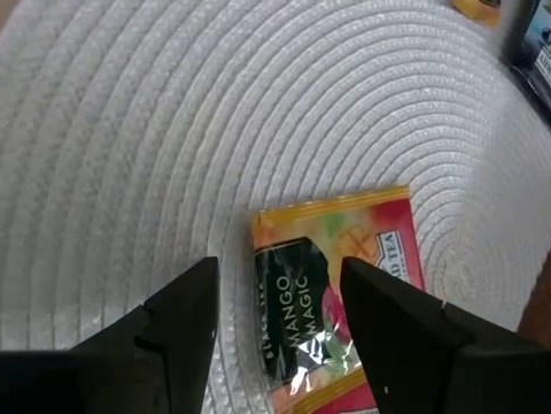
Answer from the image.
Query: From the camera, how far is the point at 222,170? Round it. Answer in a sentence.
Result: The distance from the camera to the point at 222,170 is 0.12 m.
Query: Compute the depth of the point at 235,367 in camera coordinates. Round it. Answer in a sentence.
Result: The point at 235,367 has a depth from the camera of 0.11 m.
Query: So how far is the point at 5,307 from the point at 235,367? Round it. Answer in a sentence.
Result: As the crow flies, the point at 5,307 to the point at 235,367 is 0.07 m.
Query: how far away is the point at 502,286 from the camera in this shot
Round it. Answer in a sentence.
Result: Along the camera's viewing axis, the point at 502,286 is 0.18 m out.
